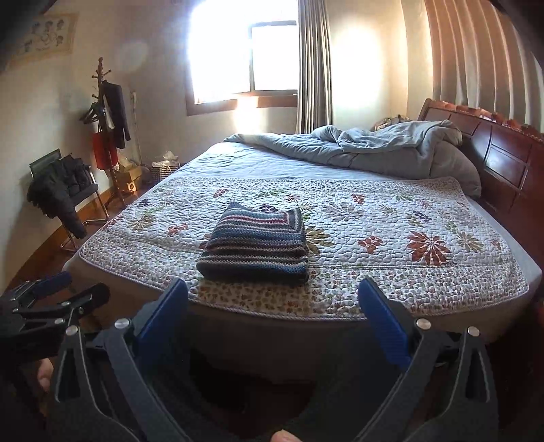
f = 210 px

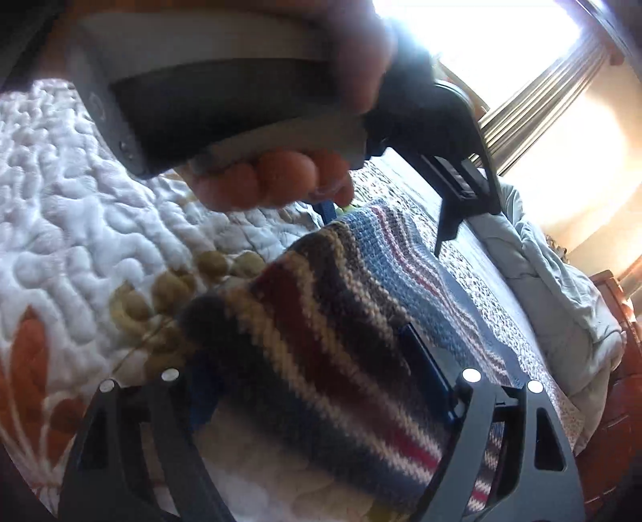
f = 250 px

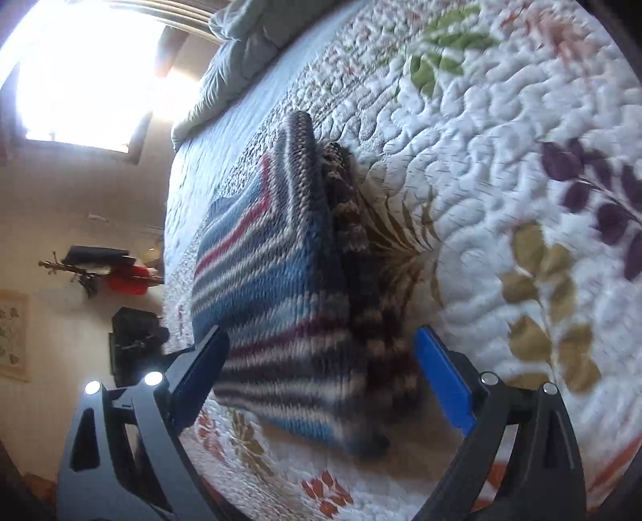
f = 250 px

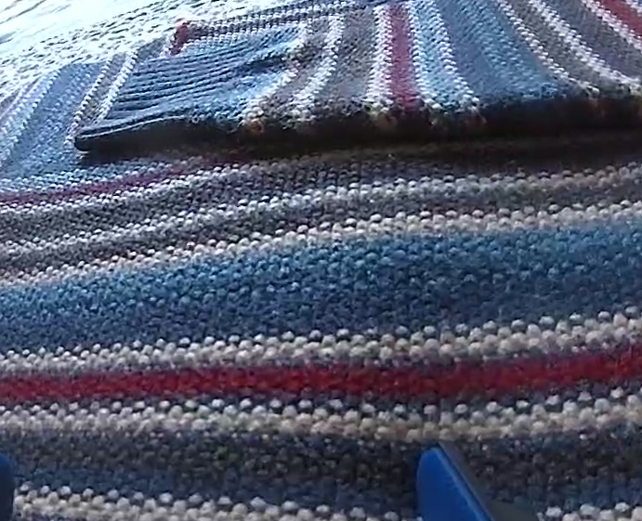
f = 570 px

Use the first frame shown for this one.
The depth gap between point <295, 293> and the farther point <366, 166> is 0.71 metres.
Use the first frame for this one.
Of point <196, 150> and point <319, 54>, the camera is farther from point <196, 150>.
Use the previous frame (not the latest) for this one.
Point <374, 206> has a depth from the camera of 0.17 metres.
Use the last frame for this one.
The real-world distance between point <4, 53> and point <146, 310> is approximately 0.62 metres.
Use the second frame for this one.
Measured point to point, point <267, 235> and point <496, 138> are 1.69 metres apart.
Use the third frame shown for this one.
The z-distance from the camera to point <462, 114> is 0.12 metres.
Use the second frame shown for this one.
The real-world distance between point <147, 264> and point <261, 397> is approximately 0.09 metres.
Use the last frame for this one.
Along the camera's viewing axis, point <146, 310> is 0.17 metres out.
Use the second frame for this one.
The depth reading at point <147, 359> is 0.08 metres.
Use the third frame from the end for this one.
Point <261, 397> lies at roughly 0.10 metres from the camera.
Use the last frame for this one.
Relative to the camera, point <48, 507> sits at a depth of 0.13 metres.
